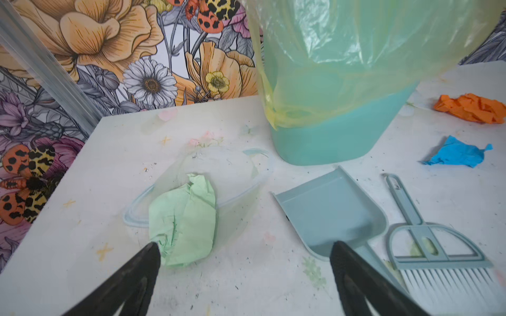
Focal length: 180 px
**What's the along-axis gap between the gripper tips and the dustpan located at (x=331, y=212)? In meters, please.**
Roughly 0.142m.

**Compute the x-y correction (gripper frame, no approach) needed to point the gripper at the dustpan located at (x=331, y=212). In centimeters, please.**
It's 13.2cm right and 11.1cm down in the gripper's frame.

